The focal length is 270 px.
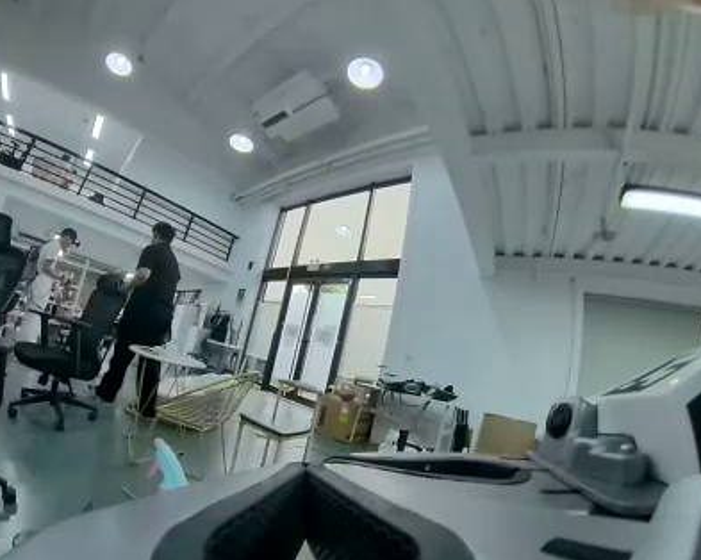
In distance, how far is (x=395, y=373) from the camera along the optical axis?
326.0 centimetres

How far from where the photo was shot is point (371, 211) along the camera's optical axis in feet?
15.659

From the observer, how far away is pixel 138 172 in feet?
14.494

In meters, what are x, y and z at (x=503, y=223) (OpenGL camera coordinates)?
(1.494, 0.579, -2.587)

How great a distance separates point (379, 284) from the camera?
4.201m

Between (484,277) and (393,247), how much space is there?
151.1 cm

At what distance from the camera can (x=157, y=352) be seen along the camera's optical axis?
120.9 cm

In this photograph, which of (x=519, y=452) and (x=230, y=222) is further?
(x=230, y=222)

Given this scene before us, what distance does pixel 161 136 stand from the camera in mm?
4481

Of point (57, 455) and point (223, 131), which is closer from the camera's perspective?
point (57, 455)

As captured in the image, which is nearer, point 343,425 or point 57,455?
point 57,455

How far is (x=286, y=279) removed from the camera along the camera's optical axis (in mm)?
5120

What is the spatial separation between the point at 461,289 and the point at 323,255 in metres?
2.530

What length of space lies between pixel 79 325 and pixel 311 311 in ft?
12.132

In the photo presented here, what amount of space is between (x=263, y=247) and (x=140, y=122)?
142.33 inches

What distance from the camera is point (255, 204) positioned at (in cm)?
620.6

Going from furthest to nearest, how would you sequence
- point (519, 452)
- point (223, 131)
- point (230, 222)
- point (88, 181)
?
point (230, 222), point (223, 131), point (88, 181), point (519, 452)

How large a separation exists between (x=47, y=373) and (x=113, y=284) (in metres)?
0.747

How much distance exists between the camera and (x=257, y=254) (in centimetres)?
549.5

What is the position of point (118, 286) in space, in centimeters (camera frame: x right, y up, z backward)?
(-156.5, 2.6, -143.9)

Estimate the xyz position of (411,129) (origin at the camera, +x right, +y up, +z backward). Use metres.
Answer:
(0.972, 2.323, -4.085)

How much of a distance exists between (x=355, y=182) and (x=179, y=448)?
4910 millimetres

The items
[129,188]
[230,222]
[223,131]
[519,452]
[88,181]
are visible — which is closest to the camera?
[519,452]
